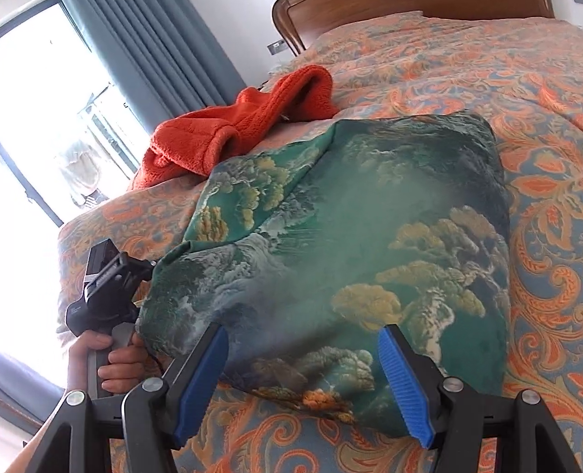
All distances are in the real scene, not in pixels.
[INFO] range point (321, 57) to point (111, 41): 1.38 m
[INFO] range point (318, 344) to point (293, 386): 0.03 m
[INFO] range point (327, 421) to point (134, 121): 2.06 m
